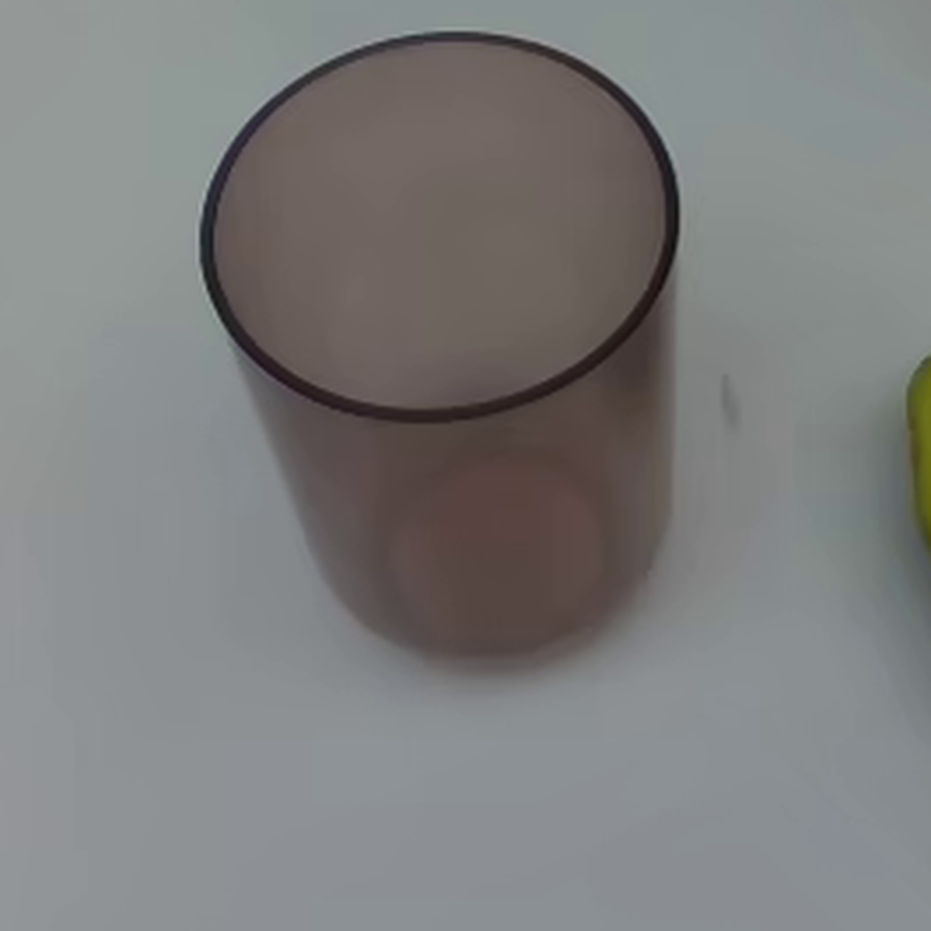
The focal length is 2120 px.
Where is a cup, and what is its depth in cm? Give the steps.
Position in the image: (439, 225)
Endpoints: (441, 36), (441, 652)
Size in pixels = 652 - 36 = 616 px
Physical size ≈ 10.9 cm
Distance = focal length * physical size / size in pixels = 2120 * 10.9 / 616 = 37.5 cm
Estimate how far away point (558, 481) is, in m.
0.33
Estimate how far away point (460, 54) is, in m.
0.34
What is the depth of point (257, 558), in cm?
39.8
